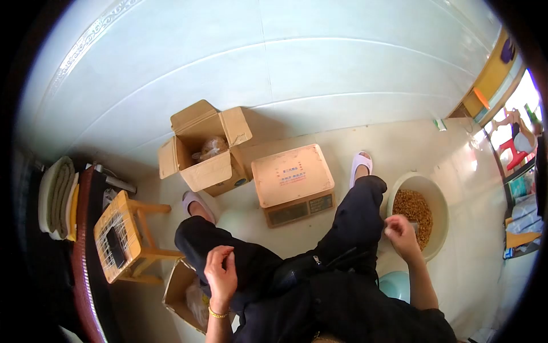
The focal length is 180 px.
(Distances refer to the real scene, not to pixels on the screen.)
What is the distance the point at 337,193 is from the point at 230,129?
623 mm

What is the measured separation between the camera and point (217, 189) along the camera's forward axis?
0.822 metres

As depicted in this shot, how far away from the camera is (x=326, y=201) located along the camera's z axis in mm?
780

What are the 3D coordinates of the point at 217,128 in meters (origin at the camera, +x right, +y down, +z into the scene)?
(-0.299, -0.227, 0.791)

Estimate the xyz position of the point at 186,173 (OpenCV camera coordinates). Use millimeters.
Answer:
(-344, -10, 588)

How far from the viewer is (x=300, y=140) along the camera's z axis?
988 millimetres

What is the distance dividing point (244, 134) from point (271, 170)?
9.07 inches

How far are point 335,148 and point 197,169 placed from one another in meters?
0.744

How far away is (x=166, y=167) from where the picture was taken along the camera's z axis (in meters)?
0.590

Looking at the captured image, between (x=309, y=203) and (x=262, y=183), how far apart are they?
0.225m

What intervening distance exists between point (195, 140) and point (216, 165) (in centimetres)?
25.5

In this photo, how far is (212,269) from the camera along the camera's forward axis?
0.316 metres

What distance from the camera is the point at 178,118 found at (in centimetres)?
61.5

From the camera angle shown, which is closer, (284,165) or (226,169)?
(226,169)

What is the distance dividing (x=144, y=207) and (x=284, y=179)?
2.299 feet

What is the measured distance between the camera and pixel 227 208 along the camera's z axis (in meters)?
0.868

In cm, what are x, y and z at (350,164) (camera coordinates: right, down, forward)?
(40.2, -6.6, 94.7)

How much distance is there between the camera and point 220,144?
78.9 centimetres

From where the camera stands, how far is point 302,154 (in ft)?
2.626
